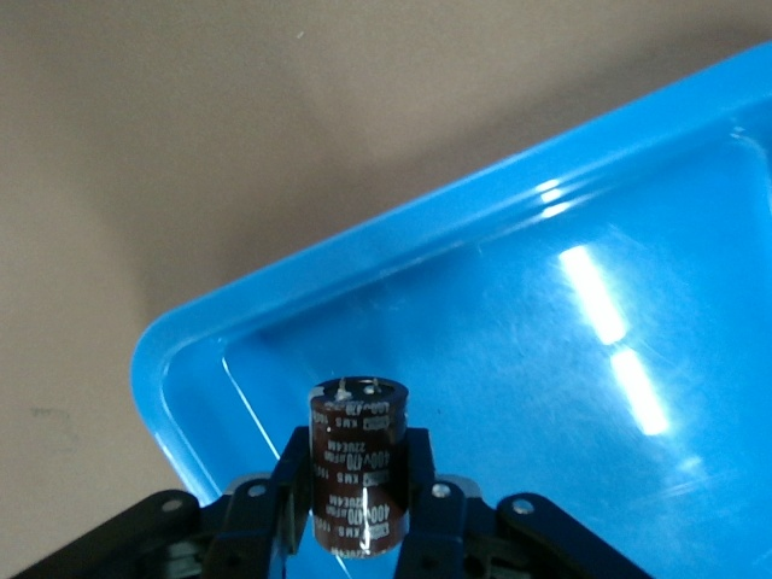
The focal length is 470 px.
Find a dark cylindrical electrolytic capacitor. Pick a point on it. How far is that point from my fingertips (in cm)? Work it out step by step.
Where the fingertips would meet: pixel (360, 471), depth ≈ 16.4 cm
Dark cylindrical electrolytic capacitor: pixel (357, 413), depth ≈ 12.7 cm
Ahead = object depth - fingertip depth = 12.7 - 16.4 = -3.7 cm
Right of the fingertips ≈ 0.2 cm
Down from the fingertips ≈ -3.0 cm
Distance = √(ahead² + right² + down²) = √((-3.7)² + 0.2² + (-3.0)²) = 4.8 cm
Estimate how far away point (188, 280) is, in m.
0.194
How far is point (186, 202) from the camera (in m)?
0.184
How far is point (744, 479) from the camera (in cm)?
18.4
